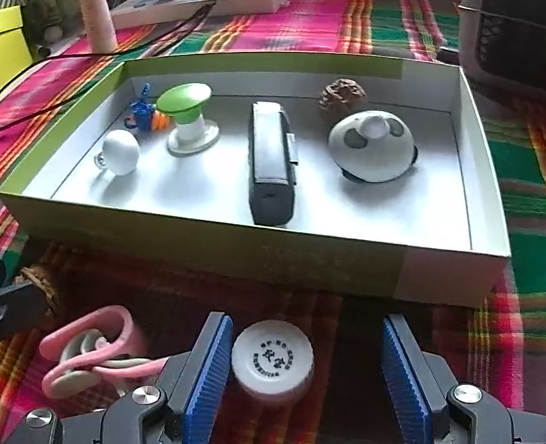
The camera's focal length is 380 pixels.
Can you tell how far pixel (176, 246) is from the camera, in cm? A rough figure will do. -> 15 centimeters.
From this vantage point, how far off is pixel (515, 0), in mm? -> 182 millimeters.
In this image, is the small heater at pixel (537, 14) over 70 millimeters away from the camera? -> Yes.
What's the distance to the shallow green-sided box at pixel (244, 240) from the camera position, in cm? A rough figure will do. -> 13 centimeters.
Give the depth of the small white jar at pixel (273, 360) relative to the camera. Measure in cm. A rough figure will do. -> 12 centimeters.
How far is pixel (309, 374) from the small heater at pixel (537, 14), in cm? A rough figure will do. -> 26 centimeters.
